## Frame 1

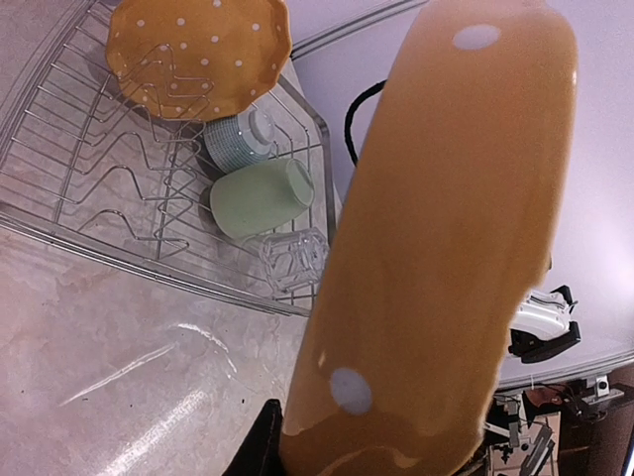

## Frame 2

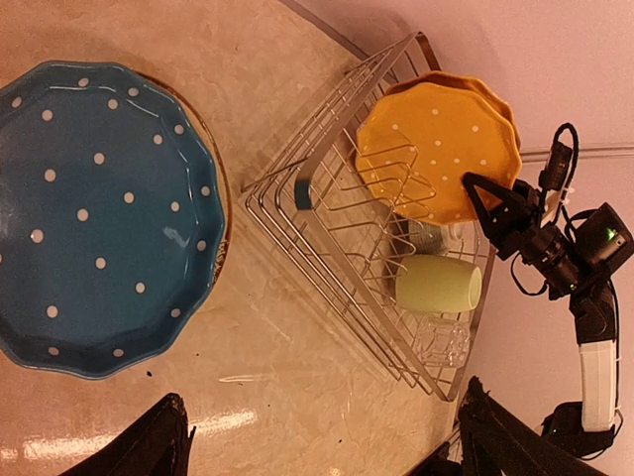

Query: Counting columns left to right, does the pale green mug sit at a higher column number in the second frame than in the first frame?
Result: Yes.
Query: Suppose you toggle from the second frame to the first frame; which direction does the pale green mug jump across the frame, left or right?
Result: Left.
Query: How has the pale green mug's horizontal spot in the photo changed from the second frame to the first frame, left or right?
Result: Left.
